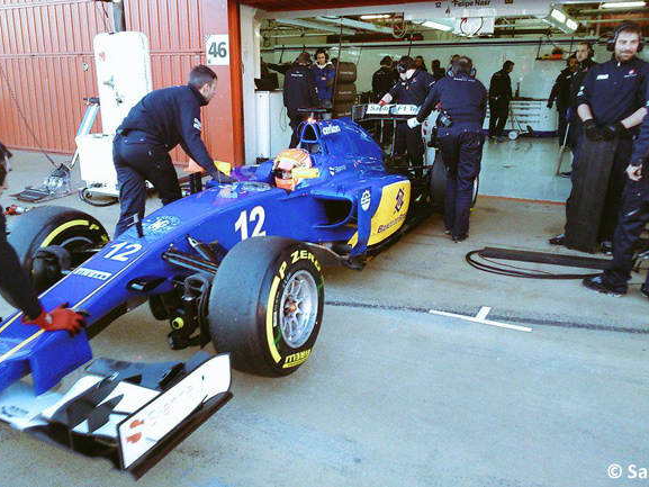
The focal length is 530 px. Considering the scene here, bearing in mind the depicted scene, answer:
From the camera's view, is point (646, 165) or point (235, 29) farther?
point (235, 29)

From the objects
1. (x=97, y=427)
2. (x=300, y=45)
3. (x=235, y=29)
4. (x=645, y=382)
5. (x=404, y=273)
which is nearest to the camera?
(x=97, y=427)

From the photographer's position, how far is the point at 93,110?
840 cm

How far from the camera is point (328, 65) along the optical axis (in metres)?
11.2

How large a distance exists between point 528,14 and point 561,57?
389 inches

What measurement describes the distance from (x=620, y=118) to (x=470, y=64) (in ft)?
5.32

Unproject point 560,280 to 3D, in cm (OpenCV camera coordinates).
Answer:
(221, 35, 493)

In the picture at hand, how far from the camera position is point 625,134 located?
5.20 m

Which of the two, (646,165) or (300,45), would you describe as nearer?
(646,165)

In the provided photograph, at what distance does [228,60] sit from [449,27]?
25.9ft

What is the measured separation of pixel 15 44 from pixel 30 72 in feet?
2.60

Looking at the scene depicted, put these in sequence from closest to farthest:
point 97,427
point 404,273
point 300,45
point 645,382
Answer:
point 97,427, point 645,382, point 404,273, point 300,45

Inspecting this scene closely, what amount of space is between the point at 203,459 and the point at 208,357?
1.73ft

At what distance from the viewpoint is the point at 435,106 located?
6201 mm

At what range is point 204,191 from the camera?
13.9 ft

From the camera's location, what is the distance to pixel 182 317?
2.93 m

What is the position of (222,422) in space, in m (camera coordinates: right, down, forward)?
(-0.54, 0.95, 2.83)

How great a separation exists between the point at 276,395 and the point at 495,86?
14.4m

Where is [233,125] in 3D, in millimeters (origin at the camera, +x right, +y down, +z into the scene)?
(-1691, -2192, 9884)

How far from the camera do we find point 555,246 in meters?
5.89

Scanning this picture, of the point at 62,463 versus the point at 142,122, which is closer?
the point at 62,463

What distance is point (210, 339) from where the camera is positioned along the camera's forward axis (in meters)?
2.92

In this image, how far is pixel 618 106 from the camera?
5.16 meters
